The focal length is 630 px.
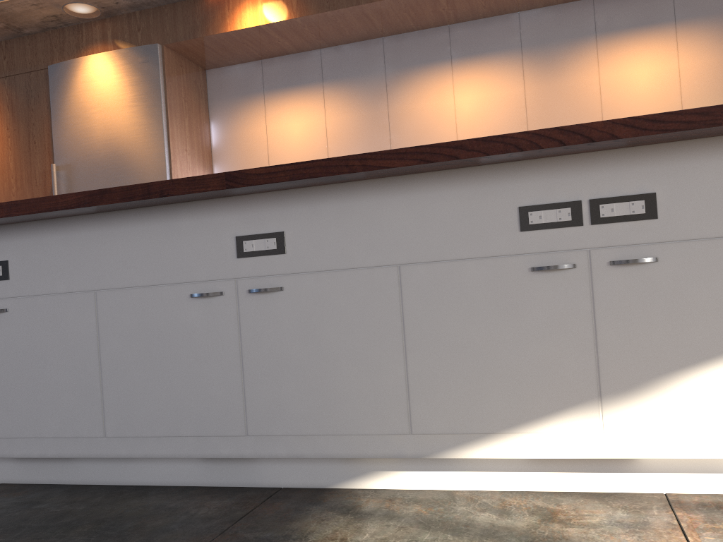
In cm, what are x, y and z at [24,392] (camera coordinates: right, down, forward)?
(-124, 37, 214)

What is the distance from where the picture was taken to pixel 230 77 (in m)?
4.87

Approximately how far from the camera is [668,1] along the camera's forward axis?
403 cm

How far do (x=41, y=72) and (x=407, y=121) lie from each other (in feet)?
9.12

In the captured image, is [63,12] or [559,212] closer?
[559,212]

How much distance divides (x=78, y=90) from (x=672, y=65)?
13.5ft

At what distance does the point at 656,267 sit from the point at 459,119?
302cm

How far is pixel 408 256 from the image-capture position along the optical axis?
1771mm

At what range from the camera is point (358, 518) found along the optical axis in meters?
1.63

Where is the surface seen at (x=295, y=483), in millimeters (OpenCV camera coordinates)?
(-286, 616, 1933)

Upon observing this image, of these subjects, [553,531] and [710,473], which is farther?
[710,473]

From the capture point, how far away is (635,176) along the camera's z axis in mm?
1609

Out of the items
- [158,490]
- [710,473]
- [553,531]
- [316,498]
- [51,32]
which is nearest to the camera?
[553,531]

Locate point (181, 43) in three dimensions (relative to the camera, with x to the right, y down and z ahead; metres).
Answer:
(-1.46, -1.70, 4.40)

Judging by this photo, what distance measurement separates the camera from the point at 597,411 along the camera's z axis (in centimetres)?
164

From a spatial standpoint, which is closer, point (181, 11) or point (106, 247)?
point (106, 247)

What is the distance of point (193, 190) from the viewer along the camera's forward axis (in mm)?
1819

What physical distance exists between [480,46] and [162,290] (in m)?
3.21

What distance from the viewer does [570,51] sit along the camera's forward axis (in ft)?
13.8

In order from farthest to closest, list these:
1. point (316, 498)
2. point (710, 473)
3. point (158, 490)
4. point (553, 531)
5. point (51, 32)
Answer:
point (51, 32) > point (158, 490) > point (316, 498) > point (710, 473) > point (553, 531)

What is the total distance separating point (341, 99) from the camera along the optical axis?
182 inches

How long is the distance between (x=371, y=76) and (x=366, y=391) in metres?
3.31

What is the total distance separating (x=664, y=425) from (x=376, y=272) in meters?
0.86
